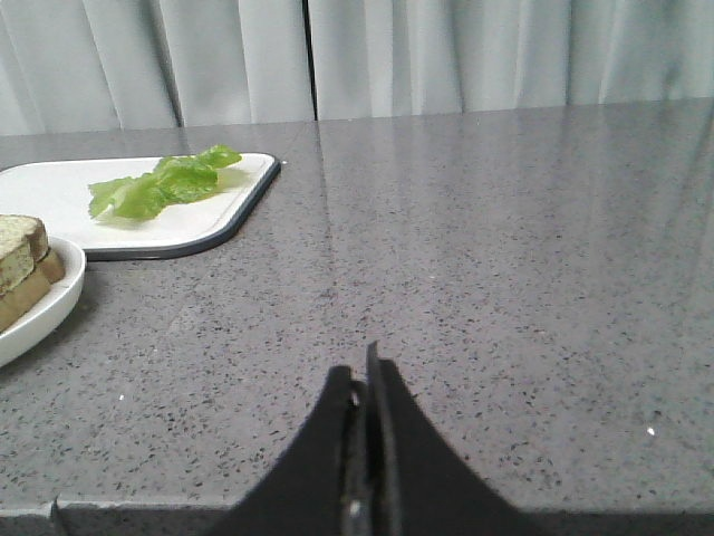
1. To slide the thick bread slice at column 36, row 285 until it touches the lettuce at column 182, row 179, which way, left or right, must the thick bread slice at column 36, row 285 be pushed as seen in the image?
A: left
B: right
B
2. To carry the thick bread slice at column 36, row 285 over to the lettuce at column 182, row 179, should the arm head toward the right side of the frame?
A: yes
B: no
A
